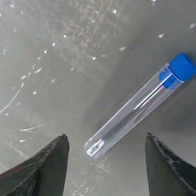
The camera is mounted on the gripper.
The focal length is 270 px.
Operator: How wide is the vial at (140,105) from the gripper's point of view?
Robot: It's about 1.4 cm across.
